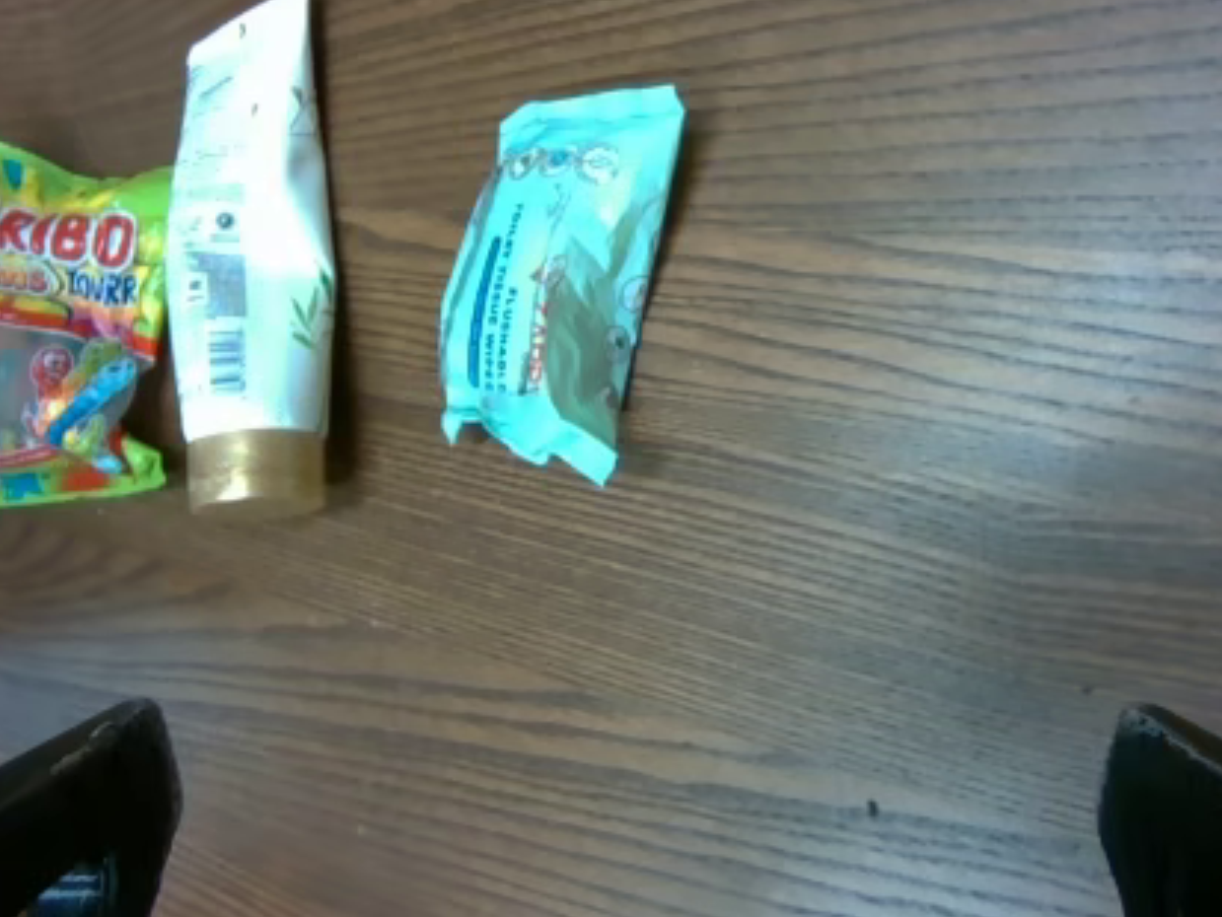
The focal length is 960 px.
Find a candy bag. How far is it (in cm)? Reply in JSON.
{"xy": [39, 235], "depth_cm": 43.0}
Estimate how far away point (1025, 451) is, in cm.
27.3
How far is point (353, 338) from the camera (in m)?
0.386
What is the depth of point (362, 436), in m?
0.383
